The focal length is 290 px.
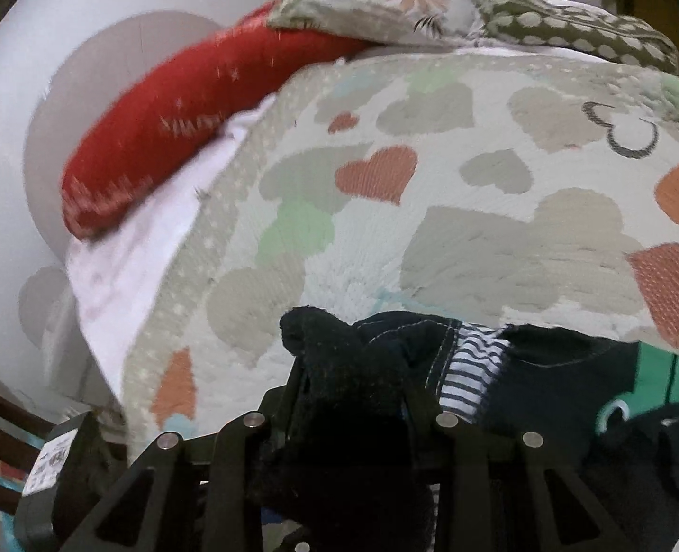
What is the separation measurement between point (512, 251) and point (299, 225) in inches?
7.92

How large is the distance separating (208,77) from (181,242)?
0.363m

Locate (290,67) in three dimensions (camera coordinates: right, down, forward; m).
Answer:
(-0.102, -0.426, 0.476)

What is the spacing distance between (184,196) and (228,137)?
0.557ft

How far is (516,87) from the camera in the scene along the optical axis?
0.838 ft

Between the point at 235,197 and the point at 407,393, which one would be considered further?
the point at 235,197

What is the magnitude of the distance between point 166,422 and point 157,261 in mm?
262

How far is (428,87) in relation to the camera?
31.7 cm

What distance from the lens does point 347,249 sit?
0.252 metres

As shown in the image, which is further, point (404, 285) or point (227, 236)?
point (227, 236)

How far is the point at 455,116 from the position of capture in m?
0.278

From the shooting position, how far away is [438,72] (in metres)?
0.330

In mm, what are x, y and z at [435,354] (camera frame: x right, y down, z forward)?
(51, 41, 145)

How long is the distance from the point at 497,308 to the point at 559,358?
5.7 cm

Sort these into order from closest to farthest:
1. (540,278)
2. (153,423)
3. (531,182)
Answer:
(540,278), (531,182), (153,423)

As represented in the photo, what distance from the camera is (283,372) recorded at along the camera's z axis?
0.222m

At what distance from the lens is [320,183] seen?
31.3cm

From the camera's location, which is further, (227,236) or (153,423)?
(227,236)

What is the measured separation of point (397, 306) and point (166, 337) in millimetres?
267

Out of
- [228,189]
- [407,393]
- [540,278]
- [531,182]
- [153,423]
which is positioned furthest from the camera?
[228,189]

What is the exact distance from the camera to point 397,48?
0.440 meters

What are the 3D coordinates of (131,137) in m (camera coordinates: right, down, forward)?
(-0.458, -0.309, 0.463)

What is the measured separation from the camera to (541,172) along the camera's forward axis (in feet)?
0.670
